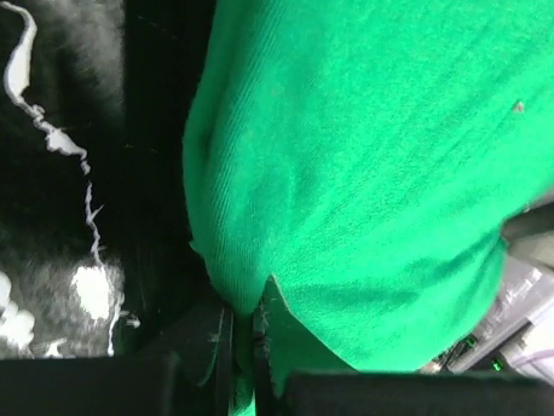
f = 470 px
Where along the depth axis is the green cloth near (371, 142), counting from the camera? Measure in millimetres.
It's roughly 140 mm from the lens.
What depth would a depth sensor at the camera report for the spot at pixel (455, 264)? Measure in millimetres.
It's 221 mm away.
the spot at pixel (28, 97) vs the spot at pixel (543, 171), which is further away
I'd go with the spot at pixel (543, 171).
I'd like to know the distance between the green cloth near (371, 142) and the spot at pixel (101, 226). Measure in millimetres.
79 mm
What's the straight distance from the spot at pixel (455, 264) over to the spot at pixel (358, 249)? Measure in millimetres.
The distance is about 80 mm.
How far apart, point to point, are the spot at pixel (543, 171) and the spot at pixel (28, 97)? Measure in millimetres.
I'd say 217 mm.
